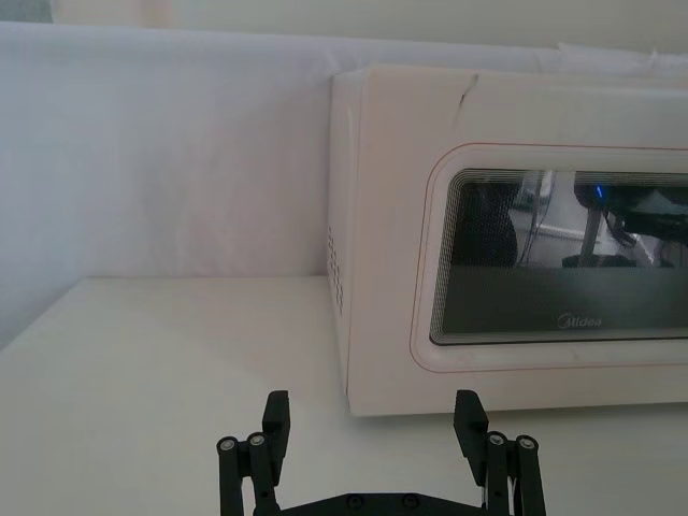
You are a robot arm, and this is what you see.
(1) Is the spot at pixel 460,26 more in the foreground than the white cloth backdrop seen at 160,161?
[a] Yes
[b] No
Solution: b
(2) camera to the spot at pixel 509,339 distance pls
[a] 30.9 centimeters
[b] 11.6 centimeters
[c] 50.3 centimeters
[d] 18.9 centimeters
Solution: a
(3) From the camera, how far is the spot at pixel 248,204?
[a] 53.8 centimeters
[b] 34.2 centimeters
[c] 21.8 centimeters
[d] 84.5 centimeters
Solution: a
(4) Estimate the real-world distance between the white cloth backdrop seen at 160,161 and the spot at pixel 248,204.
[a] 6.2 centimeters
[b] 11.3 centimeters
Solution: b
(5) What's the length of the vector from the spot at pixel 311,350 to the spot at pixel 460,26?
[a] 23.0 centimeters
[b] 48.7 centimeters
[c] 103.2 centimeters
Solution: b
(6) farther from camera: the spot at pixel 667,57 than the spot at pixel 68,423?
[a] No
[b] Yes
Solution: b
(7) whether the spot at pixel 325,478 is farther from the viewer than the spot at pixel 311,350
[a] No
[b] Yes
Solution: a
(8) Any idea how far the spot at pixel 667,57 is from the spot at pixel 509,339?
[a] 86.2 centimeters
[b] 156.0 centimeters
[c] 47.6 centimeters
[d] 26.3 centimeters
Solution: c
